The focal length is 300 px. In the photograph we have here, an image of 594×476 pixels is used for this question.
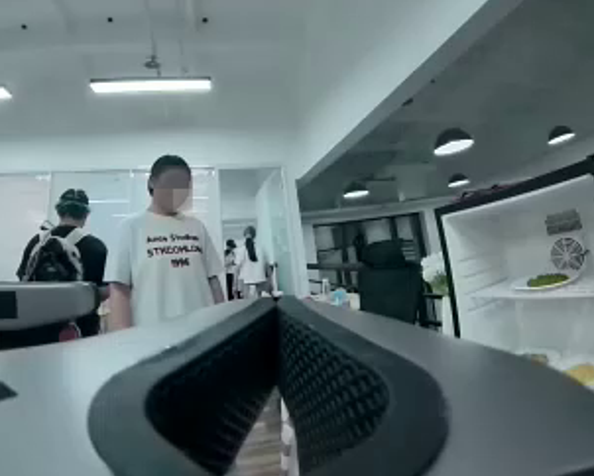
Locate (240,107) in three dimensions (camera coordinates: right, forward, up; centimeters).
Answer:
(-80.7, 389.8, 185.0)

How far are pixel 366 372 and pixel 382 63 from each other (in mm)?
2352

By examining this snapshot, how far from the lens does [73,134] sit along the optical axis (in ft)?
10.640

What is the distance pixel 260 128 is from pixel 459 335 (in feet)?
12.553

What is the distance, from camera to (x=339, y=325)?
9.6 cm

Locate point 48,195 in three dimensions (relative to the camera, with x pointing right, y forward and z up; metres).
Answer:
(-3.255, 3.171, 0.375)

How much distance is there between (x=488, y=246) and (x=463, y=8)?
1.327m

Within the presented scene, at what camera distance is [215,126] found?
3807 millimetres

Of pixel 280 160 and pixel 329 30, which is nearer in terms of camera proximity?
pixel 329 30

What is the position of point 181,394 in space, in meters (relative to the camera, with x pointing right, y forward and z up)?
(-0.028, 0.071, -0.040)

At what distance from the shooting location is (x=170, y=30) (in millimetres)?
2724

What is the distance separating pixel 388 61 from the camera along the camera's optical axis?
6.085 ft

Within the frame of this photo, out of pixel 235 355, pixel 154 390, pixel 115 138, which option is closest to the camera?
pixel 154 390

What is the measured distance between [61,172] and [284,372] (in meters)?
4.444

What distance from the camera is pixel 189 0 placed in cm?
234.5

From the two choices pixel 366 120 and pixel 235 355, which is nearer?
pixel 235 355

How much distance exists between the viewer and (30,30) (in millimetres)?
2123

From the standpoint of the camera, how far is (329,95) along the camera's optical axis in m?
2.888

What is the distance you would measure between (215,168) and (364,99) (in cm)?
226.6

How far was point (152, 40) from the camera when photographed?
272.9cm

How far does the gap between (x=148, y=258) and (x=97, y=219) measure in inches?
114.78

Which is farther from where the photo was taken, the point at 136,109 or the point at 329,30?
the point at 136,109

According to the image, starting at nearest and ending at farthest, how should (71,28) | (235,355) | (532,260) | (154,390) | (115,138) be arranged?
(154,390)
(235,355)
(532,260)
(71,28)
(115,138)
